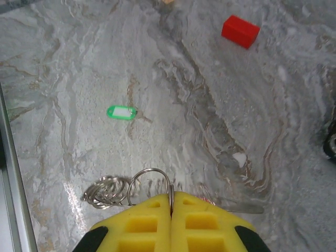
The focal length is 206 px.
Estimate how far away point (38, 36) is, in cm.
42.0
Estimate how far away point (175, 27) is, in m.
0.415
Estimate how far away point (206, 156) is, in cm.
29.9
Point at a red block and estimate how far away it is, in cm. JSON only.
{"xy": [240, 30], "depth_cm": 36.3}
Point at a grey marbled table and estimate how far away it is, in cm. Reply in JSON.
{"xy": [252, 131], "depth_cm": 31.3}
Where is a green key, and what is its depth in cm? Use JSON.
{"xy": [122, 112], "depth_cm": 33.2}
